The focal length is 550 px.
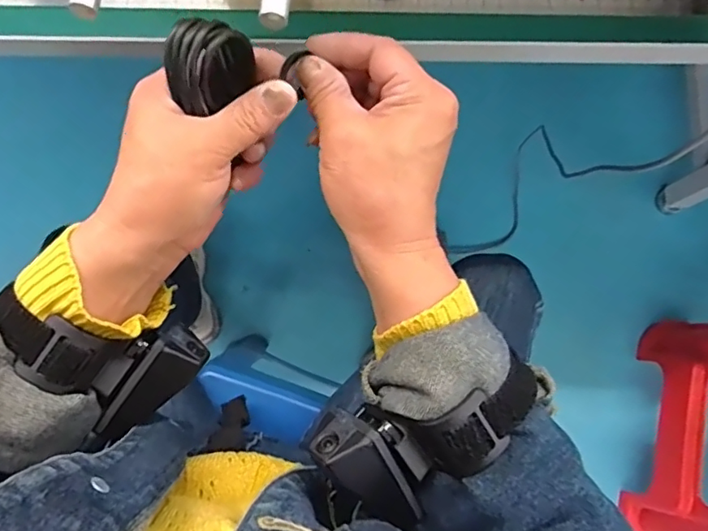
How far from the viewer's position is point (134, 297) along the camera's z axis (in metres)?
0.272

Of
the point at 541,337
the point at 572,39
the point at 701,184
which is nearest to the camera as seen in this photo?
the point at 572,39

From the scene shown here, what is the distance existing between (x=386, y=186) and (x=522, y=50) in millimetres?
168

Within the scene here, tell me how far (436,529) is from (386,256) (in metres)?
0.138

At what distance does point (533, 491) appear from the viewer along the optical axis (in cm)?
24.7

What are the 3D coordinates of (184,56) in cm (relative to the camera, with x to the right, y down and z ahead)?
(-7.3, -9.0, 23.5)

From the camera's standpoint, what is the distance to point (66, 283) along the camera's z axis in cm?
24.5

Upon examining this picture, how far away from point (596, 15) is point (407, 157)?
0.194 meters

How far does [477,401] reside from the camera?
24.9 centimetres

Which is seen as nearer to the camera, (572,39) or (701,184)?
(572,39)

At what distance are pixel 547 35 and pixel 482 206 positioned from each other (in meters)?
0.788

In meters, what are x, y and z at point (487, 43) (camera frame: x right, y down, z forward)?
(0.082, -0.136, 0.343)

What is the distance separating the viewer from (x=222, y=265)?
3.603 feet

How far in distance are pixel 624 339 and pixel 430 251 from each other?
3.243 feet

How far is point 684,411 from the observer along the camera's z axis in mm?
916

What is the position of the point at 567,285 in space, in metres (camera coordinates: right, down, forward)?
(0.460, 0.043, 1.211)

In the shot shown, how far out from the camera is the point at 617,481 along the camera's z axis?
3.364ft

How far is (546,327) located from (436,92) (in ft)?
3.442

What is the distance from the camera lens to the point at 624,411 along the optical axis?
104.3cm

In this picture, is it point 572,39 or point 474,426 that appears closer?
point 474,426

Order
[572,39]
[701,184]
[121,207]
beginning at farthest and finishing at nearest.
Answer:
[701,184] > [572,39] > [121,207]

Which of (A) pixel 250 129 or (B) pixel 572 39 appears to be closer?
(A) pixel 250 129

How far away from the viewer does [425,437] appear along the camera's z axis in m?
0.258
